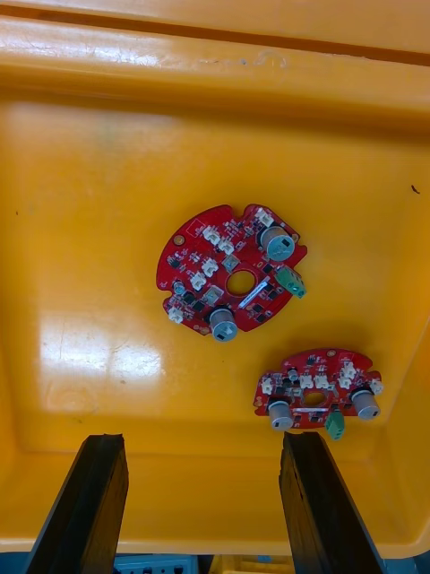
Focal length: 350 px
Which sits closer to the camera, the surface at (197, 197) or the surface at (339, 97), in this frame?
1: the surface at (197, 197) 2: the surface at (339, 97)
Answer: 2: the surface at (339, 97)
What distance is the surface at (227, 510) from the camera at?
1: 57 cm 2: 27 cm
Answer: 2: 27 cm
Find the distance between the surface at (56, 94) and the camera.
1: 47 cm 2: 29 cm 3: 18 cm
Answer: 3: 18 cm
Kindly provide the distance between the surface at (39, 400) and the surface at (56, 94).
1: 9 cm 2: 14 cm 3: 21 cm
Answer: 3: 21 cm
